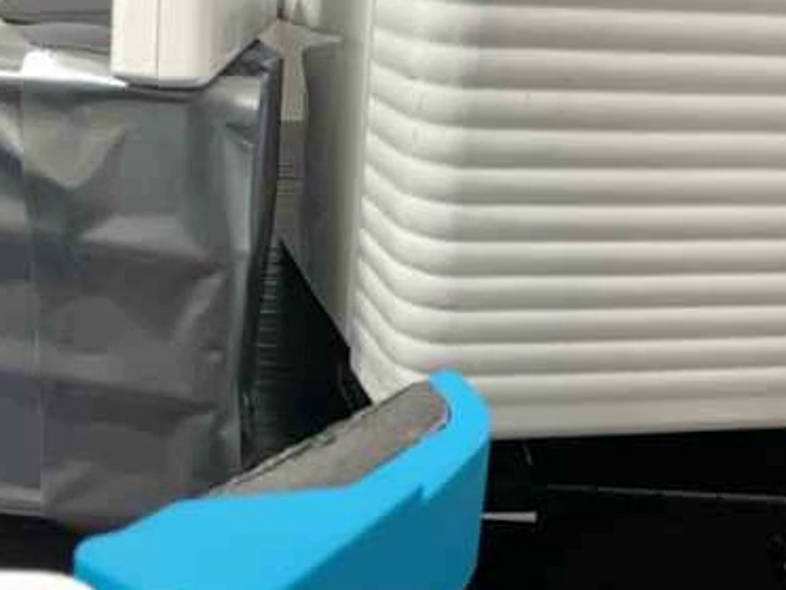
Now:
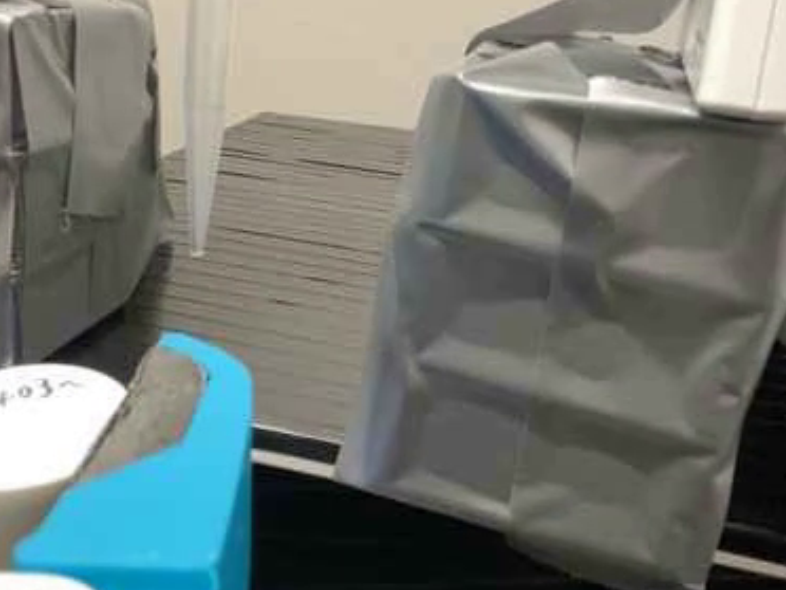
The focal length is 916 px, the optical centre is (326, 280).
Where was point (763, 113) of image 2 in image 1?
[166, 79]
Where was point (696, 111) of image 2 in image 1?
[121, 81]
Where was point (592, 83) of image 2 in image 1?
[28, 58]
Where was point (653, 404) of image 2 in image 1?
[152, 370]
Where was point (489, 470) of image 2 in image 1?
[14, 458]
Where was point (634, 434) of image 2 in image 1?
[142, 401]
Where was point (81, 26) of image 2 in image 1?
out of view
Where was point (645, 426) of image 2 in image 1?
[149, 391]
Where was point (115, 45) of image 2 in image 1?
out of view
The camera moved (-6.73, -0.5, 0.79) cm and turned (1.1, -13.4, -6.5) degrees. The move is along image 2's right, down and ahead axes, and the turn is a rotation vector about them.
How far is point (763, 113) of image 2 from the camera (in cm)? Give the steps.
Match in image 1: (166, 79)
Lens distortion: small
Corrected for the turn = (166, 79) rotated by (-1.1, 13.4, 6.5) degrees = (404, 95)
Shift in x = 404 − 763 = -359 px
Pixels from centre = 404 − 326 = 78 px
Depth = (focal length × move right − pixels from centre × move ahead) ÷ shift = (916 × (-6.73) − 78 × 0.79) ÷ (-359) = (-6164.68 − 61.62) ÷ (-359) = -6226.3 ÷ (-359) = 17.3 cm
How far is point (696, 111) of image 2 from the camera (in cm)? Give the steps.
Match in image 1: (121, 81)
Lens distortion: small
Corrected for the turn = (121, 81) rotated by (-1.1, 13.4, 6.5) degrees = (361, 94)
Shift in x = 361 − 696 = -335 px
Pixels from centre = 361 − 326 = 35 px
Depth = (focal length × move right − pixels from centre × move ahead) ÷ shift = (916 × (-6.73) − 35 × 0.79) ÷ (-335) = (-6164.68 − 27.65) ÷ (-335) = -6192.33 ÷ (-335) = 18.5 cm
